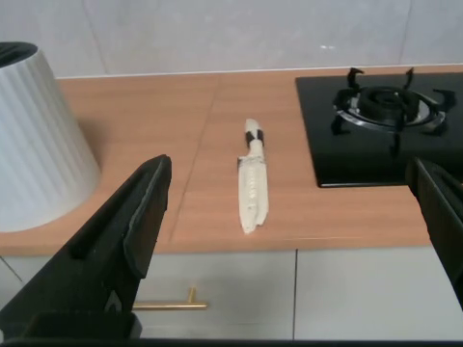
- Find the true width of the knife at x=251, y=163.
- ~3.9 centimetres.
